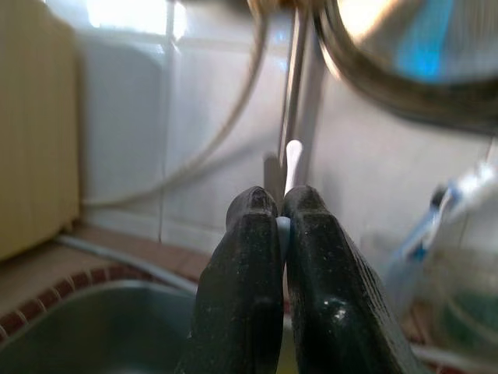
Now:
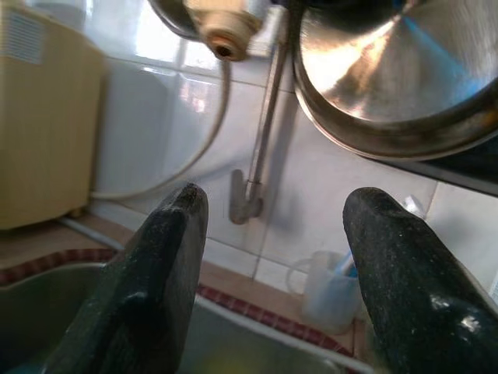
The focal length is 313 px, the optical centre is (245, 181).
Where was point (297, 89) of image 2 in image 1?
[325, 49]
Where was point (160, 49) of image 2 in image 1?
[144, 18]
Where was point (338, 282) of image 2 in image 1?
[401, 265]
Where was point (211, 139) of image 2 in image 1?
[231, 120]
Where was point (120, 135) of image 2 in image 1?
[108, 128]
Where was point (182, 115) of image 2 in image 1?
[183, 96]
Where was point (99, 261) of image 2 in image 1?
[113, 282]
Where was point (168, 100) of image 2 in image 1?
[163, 79]
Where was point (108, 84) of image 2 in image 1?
[83, 68]
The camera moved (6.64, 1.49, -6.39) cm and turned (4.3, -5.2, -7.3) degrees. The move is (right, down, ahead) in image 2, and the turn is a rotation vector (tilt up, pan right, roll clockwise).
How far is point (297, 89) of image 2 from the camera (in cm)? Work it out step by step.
In image 1: (325, 49)
Lens distortion: small
Corrected for the turn = (325, 49) rotated by (-4.3, 5.2, 7.3) degrees = (368, 85)
Parallax in x = 368 - 297 = 71 px
Pixels from centre = 368 - 245 = 123 px
Depth = (focal length · move right - pixels from centre · move ahead) / parallax = (313 · 6.64 - 123 · (-6.39)) / 71 = (2078.32 - (-785.97)) / 71 = 2864.29 / 71 = 40.3 cm
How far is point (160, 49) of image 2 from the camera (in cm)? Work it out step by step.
In image 1: (144, 18)
Lens distortion: small
Corrected for the turn = (144, 18) rotated by (-4.3, 5.2, 7.3) degrees = (196, 41)
Parallax in x = 196 - 160 = 36 px
Pixels from centre = 196 - 245 = -49 px
Depth = (focal length · move right - pixels from centre · move ahead) / parallax = (313 · 6.64 - (-49) · (-6.39)) / 36 = (2078.32 - 313.11) / 36 = 1765.21 / 36 = 49.0 cm
